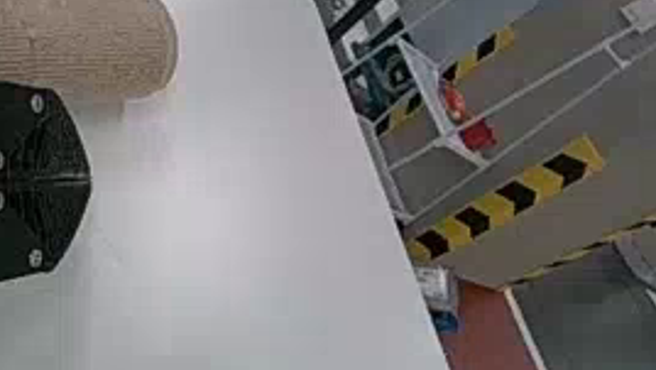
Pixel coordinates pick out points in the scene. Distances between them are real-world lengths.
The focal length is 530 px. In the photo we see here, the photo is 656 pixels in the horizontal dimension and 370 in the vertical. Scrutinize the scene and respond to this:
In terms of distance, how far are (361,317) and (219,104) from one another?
16.8 centimetres

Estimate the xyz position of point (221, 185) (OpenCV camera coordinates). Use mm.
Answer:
(-64, 0, 310)

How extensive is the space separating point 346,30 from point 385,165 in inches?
24.53

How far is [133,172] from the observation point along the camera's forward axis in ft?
0.866

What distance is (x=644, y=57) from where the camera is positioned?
1.843m

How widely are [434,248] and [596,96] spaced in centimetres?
80.4

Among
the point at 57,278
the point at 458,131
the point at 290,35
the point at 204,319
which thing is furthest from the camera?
the point at 458,131

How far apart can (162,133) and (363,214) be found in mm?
172

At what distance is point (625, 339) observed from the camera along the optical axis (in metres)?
4.225

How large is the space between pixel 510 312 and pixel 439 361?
270.9 centimetres

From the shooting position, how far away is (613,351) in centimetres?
378.7

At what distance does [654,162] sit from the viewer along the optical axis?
79.16 inches

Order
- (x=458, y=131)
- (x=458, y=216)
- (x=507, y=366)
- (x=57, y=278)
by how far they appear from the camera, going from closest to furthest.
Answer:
(x=57, y=278), (x=458, y=131), (x=458, y=216), (x=507, y=366)

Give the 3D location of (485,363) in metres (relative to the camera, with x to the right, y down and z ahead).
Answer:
(0.667, 0.768, 2.380)

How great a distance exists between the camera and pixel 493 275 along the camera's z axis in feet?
8.463

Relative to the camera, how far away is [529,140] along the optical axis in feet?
6.640

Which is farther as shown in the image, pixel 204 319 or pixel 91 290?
pixel 204 319

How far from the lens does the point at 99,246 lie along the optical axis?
0.224m

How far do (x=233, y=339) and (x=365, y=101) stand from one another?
8.320 feet

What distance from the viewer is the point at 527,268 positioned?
258.6 cm

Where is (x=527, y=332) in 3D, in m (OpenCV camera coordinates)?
(1.019, 0.762, 2.893)

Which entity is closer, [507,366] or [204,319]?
[204,319]

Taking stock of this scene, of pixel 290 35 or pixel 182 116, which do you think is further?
pixel 290 35
